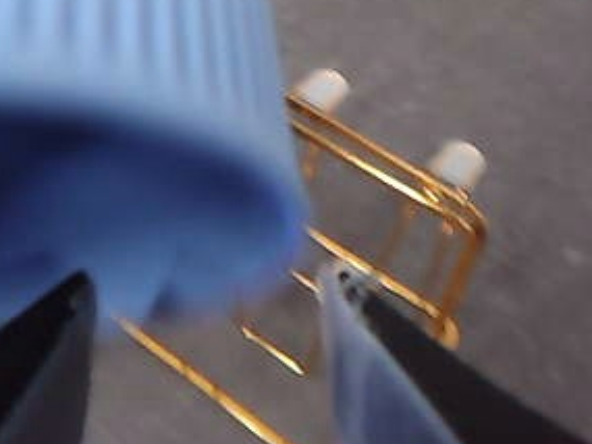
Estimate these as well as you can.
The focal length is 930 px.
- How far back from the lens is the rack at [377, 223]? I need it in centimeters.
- Close to 61.1 cm.
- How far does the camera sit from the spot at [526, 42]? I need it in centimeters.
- 72.9 cm from the camera.
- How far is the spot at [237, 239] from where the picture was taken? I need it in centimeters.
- The camera is 14.1 cm from the spot at [237, 239].
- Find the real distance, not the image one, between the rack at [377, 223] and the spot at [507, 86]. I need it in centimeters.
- About 16.8 cm.
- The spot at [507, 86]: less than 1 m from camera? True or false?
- True
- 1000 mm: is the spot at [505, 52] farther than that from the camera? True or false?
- False
